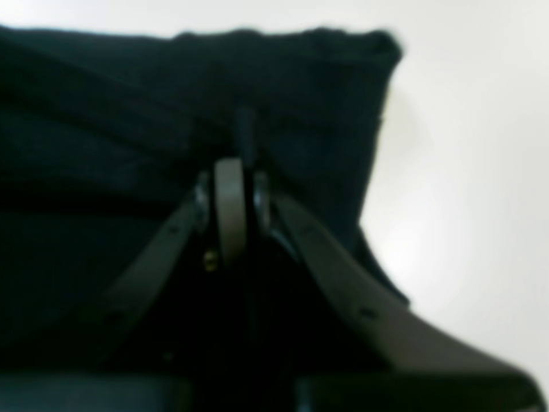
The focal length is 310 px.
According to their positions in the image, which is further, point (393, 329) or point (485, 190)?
point (485, 190)

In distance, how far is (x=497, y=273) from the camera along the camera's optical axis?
0.526 ft

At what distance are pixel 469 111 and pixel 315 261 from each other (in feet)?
0.436

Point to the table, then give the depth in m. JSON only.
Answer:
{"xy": [506, 142], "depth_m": 0.162}

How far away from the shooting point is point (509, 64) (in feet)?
0.537

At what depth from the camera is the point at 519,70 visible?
6.50 inches

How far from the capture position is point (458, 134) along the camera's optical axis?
0.157 metres

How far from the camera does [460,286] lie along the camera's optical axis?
15.6 centimetres

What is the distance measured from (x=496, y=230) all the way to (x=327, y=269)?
0.429 ft

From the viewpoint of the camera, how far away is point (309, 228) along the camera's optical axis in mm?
84

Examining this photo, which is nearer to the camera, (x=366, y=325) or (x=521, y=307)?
(x=366, y=325)

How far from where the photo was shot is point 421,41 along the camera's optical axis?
154 millimetres

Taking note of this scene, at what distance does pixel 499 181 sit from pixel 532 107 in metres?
0.041

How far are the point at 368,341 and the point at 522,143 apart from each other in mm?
162

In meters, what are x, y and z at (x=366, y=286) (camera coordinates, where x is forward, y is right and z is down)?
(0.066, 0.018, 0.016)

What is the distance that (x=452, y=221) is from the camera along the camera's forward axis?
0.156 m

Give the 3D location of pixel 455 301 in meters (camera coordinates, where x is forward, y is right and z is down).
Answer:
(0.156, 0.085, 0.045)

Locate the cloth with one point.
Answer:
(50, 142)

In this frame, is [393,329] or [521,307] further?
[521,307]
